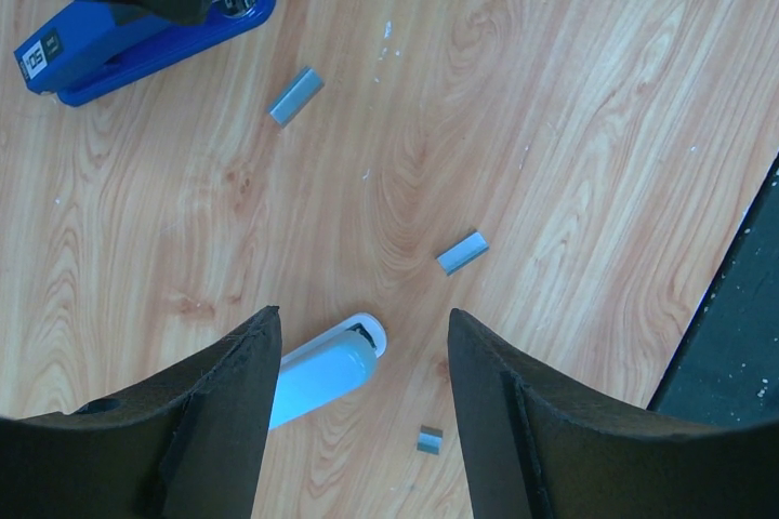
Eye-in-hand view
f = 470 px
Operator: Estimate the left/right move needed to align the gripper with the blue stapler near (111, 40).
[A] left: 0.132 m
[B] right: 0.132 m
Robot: [A]
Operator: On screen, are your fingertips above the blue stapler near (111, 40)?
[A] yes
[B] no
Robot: [B]
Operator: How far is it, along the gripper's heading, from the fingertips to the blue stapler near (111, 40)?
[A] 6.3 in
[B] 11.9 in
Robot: [A]
